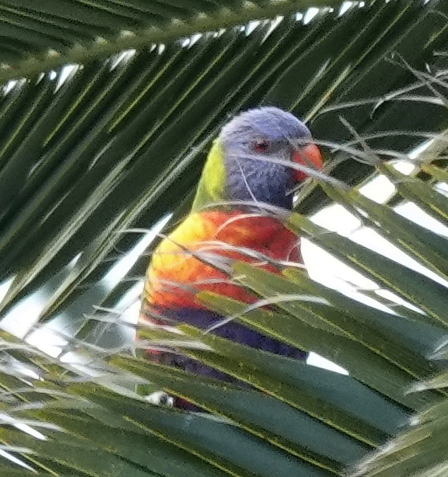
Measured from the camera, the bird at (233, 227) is 0.589 m away.
